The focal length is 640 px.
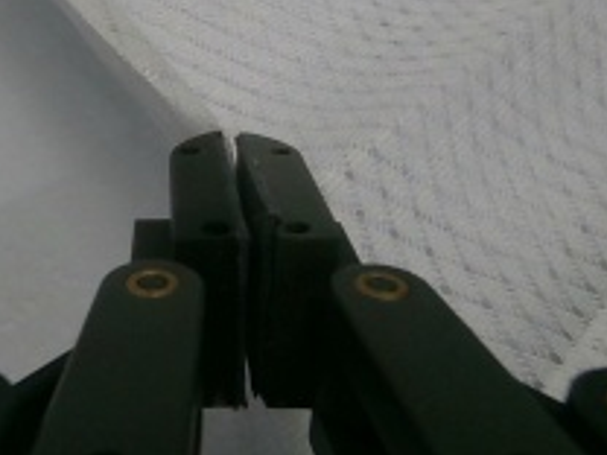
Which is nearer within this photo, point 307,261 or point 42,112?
point 307,261

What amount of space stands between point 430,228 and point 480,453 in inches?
3.14

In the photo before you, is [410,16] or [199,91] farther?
[410,16]

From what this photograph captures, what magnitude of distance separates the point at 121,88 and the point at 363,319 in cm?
8.6

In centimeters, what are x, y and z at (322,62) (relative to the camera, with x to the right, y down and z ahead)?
(0.4, -3.9, 15.2)

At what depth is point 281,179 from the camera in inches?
3.75

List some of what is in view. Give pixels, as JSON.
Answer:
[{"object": "white mesh bag", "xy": [503, 42]}]

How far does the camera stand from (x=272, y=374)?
8.6 centimetres

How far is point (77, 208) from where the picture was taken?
0.12 meters

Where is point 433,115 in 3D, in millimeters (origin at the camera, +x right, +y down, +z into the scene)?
(29, -26, 155)

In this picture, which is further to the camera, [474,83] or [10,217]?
[474,83]

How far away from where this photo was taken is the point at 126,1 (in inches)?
5.52

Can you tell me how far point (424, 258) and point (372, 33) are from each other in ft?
0.20

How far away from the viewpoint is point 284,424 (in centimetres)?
10.3

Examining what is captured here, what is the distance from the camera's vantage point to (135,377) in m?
0.06

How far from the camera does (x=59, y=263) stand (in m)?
0.12

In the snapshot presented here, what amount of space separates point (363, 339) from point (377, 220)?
6.2 cm

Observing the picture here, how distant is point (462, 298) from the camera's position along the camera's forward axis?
129 millimetres
